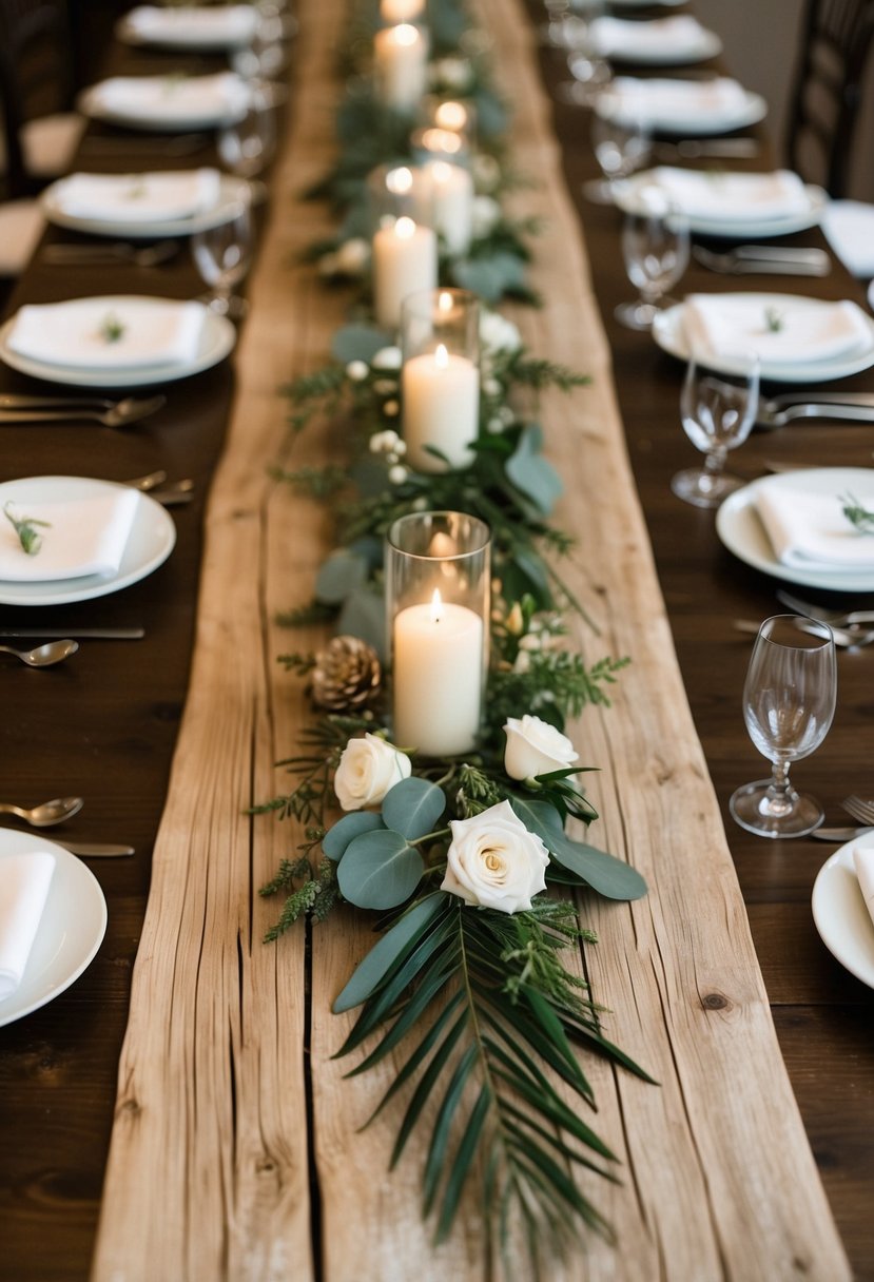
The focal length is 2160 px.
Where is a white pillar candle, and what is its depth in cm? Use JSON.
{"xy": [438, 677], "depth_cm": 174.3}
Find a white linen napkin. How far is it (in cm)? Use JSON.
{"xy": [109, 333], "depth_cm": 245.8}
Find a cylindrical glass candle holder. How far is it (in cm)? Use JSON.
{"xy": [438, 629], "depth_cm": 174.0}
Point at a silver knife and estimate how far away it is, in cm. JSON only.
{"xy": [94, 849], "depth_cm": 171.5}
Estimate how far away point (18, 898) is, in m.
1.589
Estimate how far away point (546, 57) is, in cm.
390.2
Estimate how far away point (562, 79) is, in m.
3.760
